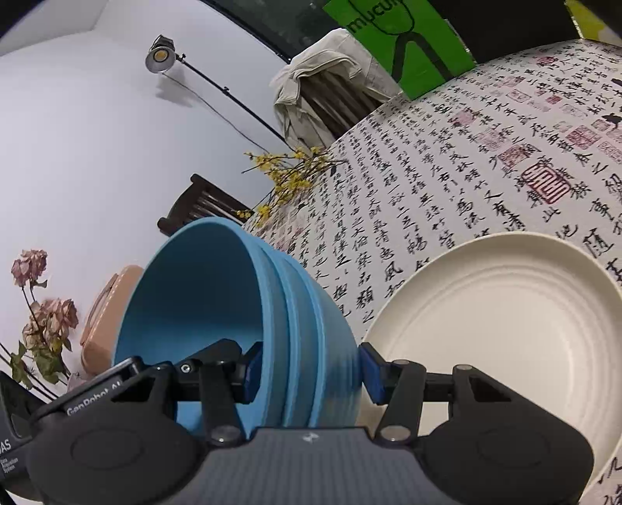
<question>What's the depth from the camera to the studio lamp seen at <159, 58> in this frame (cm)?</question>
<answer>Approx. 113.2cm.</answer>
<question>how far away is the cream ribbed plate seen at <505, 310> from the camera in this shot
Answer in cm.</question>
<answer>Approx. 17.0cm.</answer>
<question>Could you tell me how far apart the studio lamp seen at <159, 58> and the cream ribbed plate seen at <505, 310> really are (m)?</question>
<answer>Approx. 1.930m.</answer>
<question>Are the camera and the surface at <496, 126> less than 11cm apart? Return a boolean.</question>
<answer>False</answer>
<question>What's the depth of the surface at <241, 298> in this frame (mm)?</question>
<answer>Approx. 182mm.</answer>
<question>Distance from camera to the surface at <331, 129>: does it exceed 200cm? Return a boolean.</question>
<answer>False</answer>
